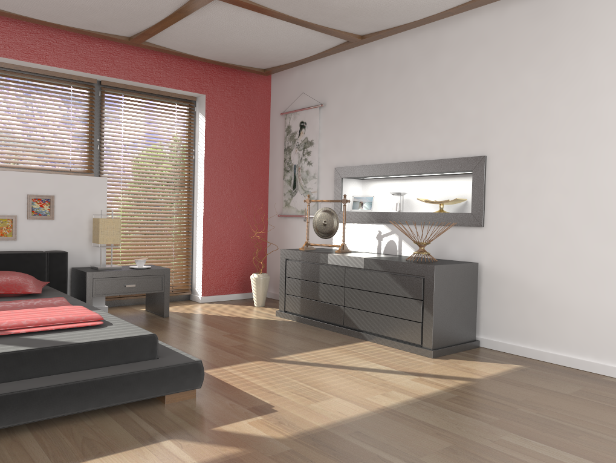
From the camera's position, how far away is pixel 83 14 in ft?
12.8

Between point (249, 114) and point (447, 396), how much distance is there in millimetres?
3887

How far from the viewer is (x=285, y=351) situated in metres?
3.56

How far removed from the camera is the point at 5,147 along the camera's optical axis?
4458mm

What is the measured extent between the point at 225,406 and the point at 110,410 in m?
0.52

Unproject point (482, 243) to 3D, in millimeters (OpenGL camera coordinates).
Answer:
(1256, -87, -3866)

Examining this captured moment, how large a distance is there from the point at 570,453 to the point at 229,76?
15.2 ft

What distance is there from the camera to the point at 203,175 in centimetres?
543

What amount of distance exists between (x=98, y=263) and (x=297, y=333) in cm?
191

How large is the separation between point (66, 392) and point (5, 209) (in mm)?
2571

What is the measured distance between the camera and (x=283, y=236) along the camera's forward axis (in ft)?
18.7

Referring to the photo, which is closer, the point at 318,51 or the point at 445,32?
the point at 445,32

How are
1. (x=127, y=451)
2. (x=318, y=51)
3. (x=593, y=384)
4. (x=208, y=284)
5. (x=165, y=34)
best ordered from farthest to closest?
(x=208, y=284) > (x=318, y=51) > (x=165, y=34) > (x=593, y=384) > (x=127, y=451)

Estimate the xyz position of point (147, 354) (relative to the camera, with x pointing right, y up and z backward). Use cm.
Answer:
(-78, -60, -260)

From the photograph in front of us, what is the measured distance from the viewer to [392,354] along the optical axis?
3.56 m

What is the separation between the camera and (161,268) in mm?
4631

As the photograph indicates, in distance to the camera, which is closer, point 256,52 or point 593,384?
point 593,384

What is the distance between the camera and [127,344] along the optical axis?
2.53m

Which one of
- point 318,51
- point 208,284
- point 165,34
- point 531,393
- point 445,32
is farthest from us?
point 208,284

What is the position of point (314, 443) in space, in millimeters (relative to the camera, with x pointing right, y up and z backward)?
(24, -844, -2138)

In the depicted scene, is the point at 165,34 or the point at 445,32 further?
the point at 165,34

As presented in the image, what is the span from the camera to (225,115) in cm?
555

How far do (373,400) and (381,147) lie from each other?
99.8 inches
